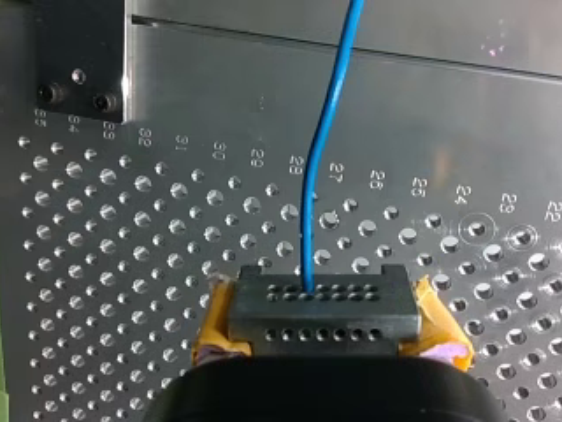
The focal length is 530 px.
**Give the depth of the spot at (197, 190) relative to the camera. Answer in millimeters.**
276 millimetres

**What's the 3D distance the spot at (97, 159) to the spot at (187, 53), in millimeters?**
76 millimetres

**How far into the scene is the spot at (97, 159), counting from the camera, in millimeters?**
287 millimetres

**Give me the depth of the spot at (280, 50). Answer in millimeters.**
245 millimetres

